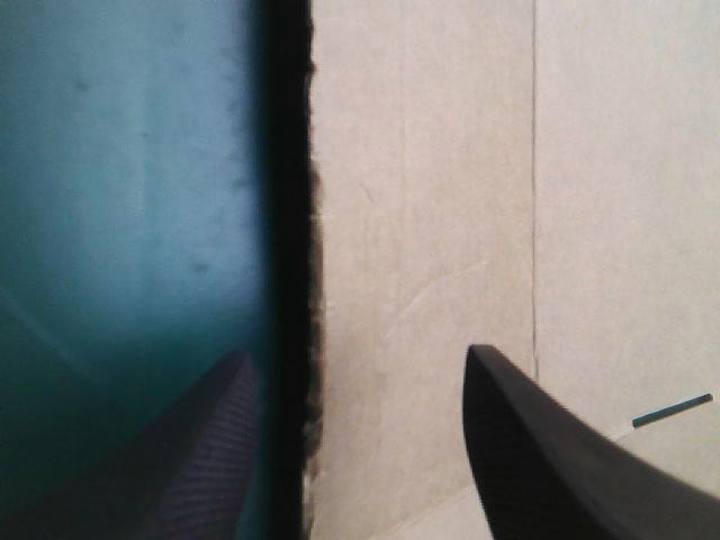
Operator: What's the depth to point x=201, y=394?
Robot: approx. 9.5 centimetres
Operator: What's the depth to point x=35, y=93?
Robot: approx. 11.8 centimetres
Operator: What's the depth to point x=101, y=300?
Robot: approx. 12.6 centimetres
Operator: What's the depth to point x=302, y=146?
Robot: approx. 15.2 centimetres
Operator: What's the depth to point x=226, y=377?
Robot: approx. 10.0 centimetres
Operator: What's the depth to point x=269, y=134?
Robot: approx. 14.7 centimetres
